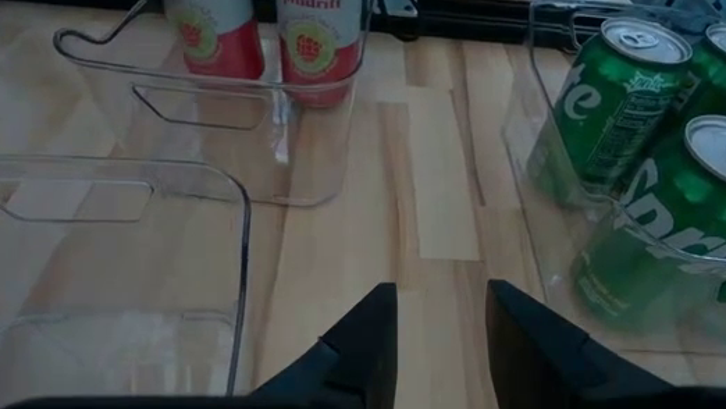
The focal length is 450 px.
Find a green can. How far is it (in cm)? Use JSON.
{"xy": [629, 67], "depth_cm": 26.0}
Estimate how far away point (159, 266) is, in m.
0.279
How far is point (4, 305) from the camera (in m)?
0.252
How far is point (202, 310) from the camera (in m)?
0.263
